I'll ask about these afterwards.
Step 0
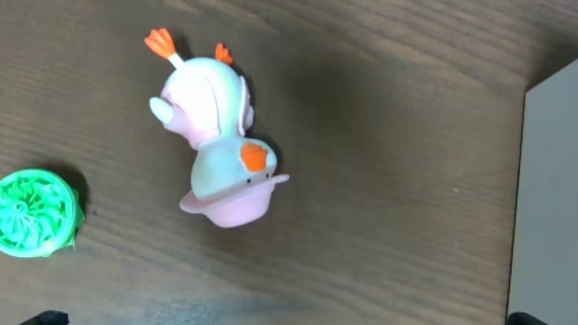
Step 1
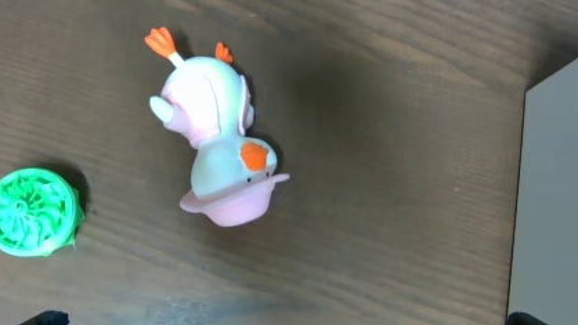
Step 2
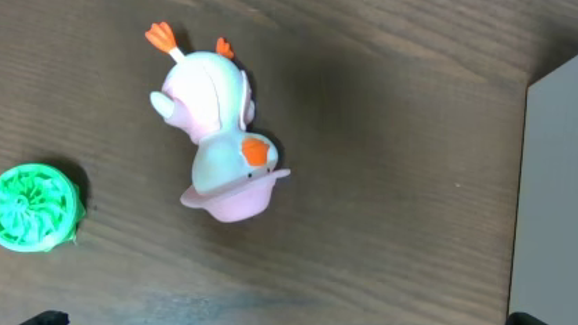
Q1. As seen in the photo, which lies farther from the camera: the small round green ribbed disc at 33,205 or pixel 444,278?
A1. pixel 444,278

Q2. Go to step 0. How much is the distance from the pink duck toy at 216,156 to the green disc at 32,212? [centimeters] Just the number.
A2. 11.2

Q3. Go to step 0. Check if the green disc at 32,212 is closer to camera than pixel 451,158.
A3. Yes.

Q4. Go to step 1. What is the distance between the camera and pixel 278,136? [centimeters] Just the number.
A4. 31.3

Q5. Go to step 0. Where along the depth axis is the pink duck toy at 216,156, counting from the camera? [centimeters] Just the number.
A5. 25.4

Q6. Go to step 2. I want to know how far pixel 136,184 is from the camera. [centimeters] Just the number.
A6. 29.1

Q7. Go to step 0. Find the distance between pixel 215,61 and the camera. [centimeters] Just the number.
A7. 27.3

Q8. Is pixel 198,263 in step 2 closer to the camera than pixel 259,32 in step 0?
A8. Yes.

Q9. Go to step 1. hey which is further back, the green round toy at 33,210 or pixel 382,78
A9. pixel 382,78

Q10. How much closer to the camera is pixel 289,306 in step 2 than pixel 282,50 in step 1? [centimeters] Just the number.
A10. 4.7

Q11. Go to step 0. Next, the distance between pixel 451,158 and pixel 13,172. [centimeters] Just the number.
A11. 29.8

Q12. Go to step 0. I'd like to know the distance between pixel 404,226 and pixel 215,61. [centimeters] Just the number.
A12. 16.5

